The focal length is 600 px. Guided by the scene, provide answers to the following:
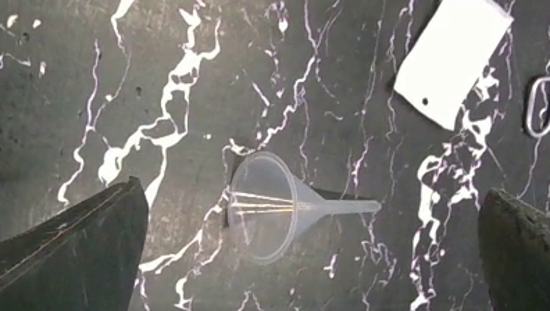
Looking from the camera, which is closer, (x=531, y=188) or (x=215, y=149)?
(x=215, y=149)

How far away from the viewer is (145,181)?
0.35 m

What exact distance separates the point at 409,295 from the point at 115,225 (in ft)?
1.13

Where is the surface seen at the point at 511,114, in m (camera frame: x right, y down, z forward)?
(0.181, -0.031, 0.445)

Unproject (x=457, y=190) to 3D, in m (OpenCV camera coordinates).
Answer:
(0.135, 0.026, 0.437)

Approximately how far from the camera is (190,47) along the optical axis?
35.1cm

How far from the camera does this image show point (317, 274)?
0.41 meters

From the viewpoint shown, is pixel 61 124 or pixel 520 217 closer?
pixel 520 217

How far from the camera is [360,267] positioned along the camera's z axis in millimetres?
418

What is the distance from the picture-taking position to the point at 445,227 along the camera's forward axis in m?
0.44

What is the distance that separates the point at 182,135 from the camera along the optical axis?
35.8 centimetres

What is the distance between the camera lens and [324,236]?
1.325 feet

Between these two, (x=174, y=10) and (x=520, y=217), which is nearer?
(x=520, y=217)

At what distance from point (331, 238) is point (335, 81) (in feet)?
0.34

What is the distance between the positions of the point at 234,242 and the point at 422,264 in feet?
0.48

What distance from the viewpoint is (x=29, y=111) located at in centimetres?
32.7

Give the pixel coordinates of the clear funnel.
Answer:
(274, 206)

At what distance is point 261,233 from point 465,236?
0.538 feet

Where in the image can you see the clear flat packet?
(453, 49)
